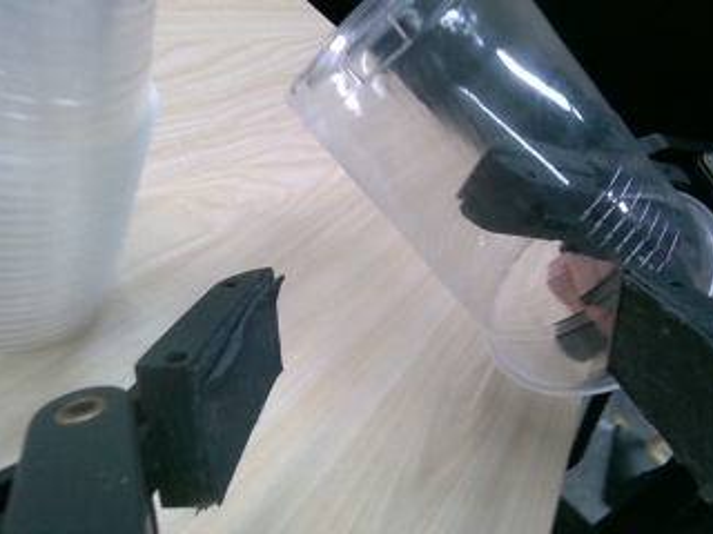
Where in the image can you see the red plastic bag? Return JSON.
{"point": null}
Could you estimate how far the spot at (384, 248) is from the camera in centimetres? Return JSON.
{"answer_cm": 31.9}
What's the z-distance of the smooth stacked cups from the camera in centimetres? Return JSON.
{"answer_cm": 12.8}
